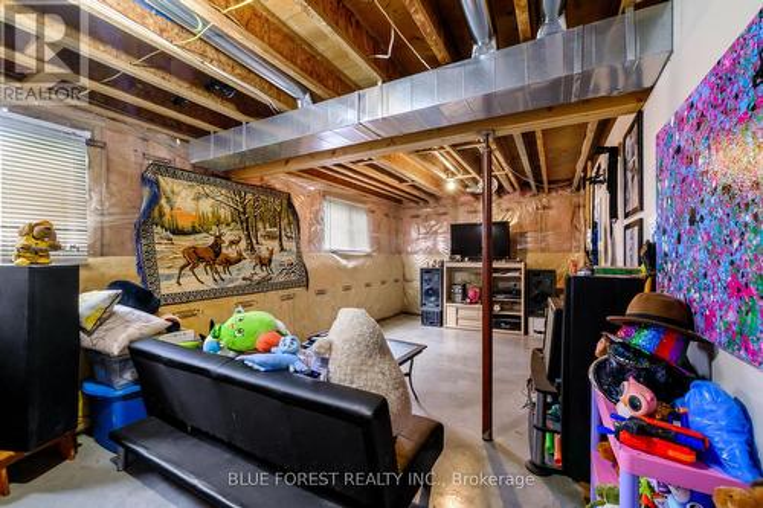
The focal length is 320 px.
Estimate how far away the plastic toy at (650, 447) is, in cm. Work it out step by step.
Edge pixels: (613, 435), (697, 459)
Actual size ≈ 22.9 cm
Size in pixels = √((697 - 613)² + (459 - 435)²) = 87 px
Distance from the camera = focal length · actual size / size in pixels = 320 · 22.9 / 87 = 84.2 cm
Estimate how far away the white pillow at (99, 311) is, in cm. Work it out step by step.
Edge pixels: (92, 290), (92, 332)
Actual size ≈ 28.4 cm
Size in pixels = 332 - 290 = 42 px
Distance from the camera = focal length · actual size / size in pixels = 320 · 28.4 / 42 = 216.4 cm
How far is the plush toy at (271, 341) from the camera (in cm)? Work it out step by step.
Edge pixels: (256, 351), (279, 333)
Actual size ≈ 15.8 cm
Size in pixels = √((279 - 256)² + (351 - 333)²) = 29 px
Distance from the camera = focal length · actual size / size in pixels = 320 · 15.8 / 29 = 174.3 cm
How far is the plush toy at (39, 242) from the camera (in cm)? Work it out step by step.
Edge pixels: (14, 246), (61, 246)
Actual size ≈ 28.5 cm
Size in pixels = 61 - 14 = 47 px
Distance from the camera = focal length · actual size / size in pixels = 320 · 28.5 / 47 = 194.0 cm
